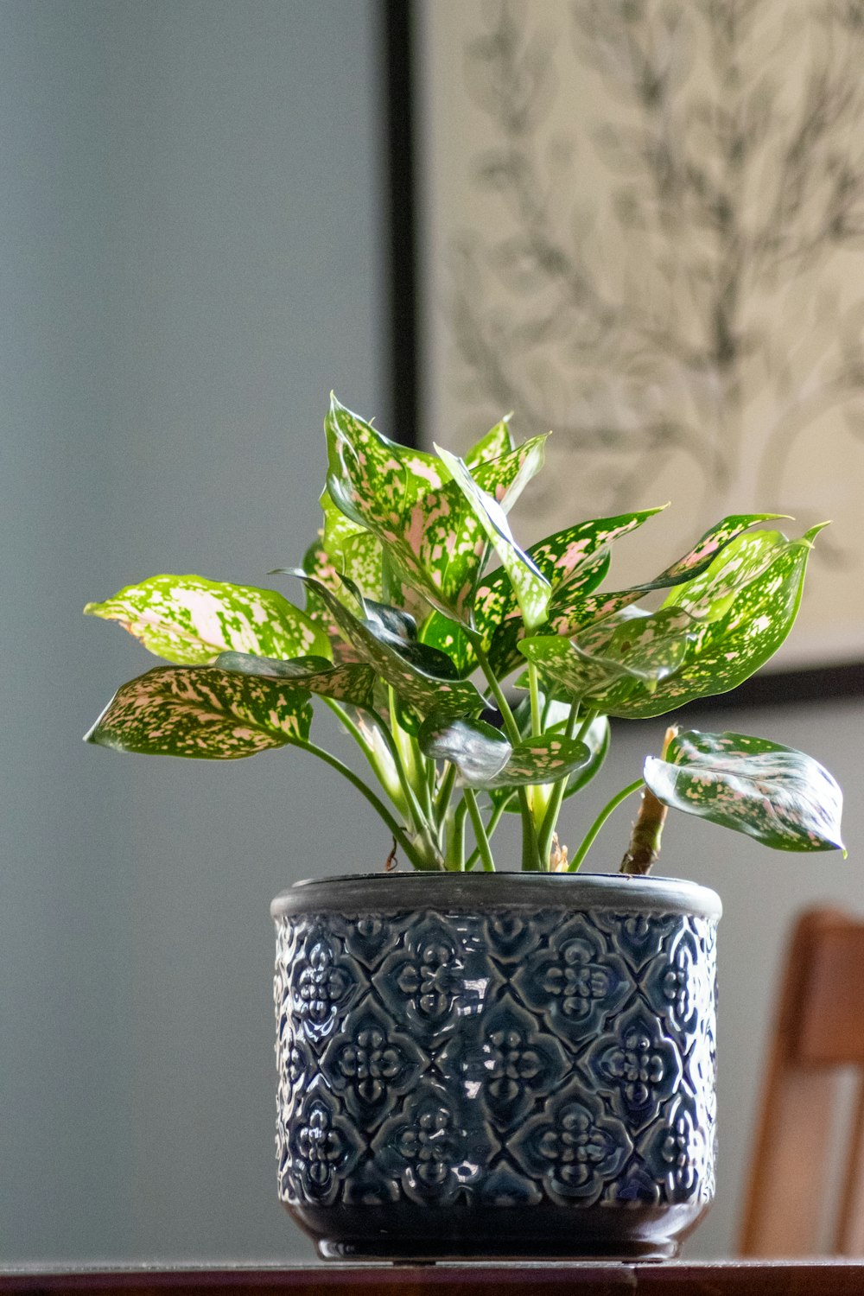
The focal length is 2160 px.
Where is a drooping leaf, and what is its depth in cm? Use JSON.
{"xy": [209, 619], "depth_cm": 81.7}
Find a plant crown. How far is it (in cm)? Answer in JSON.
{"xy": [473, 640], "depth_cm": 76.7}
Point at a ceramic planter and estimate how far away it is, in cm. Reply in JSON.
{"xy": [498, 1064], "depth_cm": 72.2}
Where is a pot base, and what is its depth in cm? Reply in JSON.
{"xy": [500, 1231], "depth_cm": 71.7}
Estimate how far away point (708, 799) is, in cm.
72.6
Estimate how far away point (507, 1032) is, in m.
0.724
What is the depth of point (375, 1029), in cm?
73.4
